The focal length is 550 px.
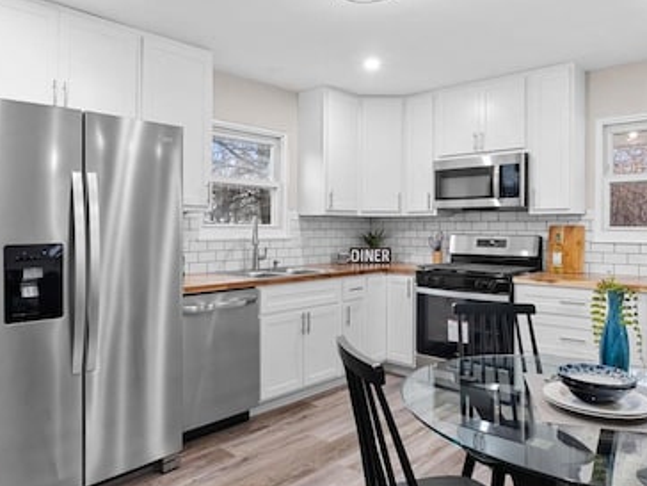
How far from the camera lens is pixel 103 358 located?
256cm

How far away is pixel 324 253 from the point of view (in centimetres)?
502

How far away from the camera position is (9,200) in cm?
226

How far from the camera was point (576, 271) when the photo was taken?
4.12 m

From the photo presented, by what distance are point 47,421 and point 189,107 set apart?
198cm

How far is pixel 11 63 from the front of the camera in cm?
264

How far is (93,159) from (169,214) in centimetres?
47

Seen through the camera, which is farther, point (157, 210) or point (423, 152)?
point (423, 152)

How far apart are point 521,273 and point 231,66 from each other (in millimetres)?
2613

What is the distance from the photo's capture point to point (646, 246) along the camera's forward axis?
390 cm

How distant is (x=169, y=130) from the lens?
2748 millimetres

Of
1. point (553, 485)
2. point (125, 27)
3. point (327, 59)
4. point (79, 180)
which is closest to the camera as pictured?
point (553, 485)

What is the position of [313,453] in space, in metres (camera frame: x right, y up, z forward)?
(-0.06, -1.17, 3.11)

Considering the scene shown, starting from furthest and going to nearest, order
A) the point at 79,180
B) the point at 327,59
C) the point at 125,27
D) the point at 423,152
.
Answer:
the point at 423,152 → the point at 327,59 → the point at 125,27 → the point at 79,180

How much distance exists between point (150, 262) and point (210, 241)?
140 centimetres

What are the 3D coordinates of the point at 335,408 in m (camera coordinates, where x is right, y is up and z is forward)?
(0.08, -1.14, 3.85)

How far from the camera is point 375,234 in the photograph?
17.7ft

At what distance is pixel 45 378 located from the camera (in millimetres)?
2380

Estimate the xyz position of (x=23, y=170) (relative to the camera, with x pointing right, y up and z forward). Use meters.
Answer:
(-1.28, 0.31, 2.29)

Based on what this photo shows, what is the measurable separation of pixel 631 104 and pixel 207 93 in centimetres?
300

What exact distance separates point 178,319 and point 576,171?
2969 mm

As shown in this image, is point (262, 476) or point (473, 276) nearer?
point (262, 476)

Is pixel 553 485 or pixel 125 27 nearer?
pixel 553 485
